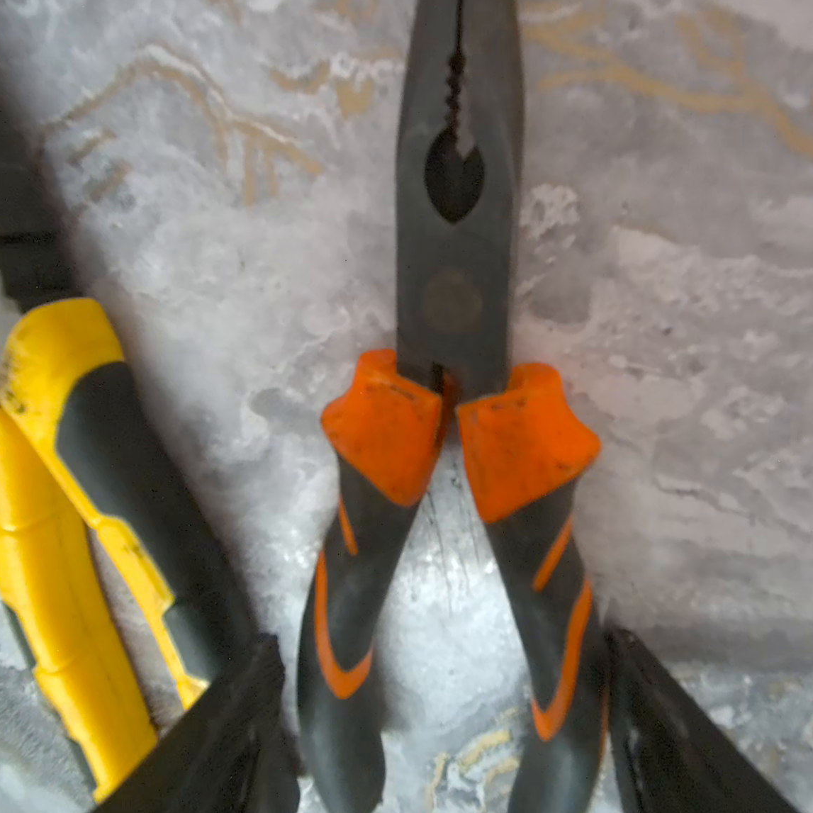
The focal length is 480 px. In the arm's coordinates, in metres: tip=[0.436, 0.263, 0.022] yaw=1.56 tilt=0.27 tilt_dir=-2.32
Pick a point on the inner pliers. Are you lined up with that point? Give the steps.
Inner pliers: pixel (16, 344)
Going straight down, the gripper lands at: (455, 638)
Offset right in the image ≈ -0.072 m
Offset up in the image ≈ 0.059 m
Image right, in the arm's axes = (cos(yaw), sin(yaw)) = (cos(1.56), sin(1.56)) = (0.011, 1.000)
Image up, in the arm's axes = (-sin(yaw), cos(yaw)) = (-1.000, 0.011)
Move = offset right × image right + offset up × image up = -0.072 × (0.011, 1.000) + 0.059 × (-1.000, 0.011) = (-0.060, -0.071) m
Target = tip + move = (0.436, 0.263) + (-0.060, -0.071) = (0.376, 0.192) m
Distance to move = √((-0.060)² + (-0.071)²) = 0.093 m
Lined up (within 0.02 m)? 0.093 ≥ 0.02, so no
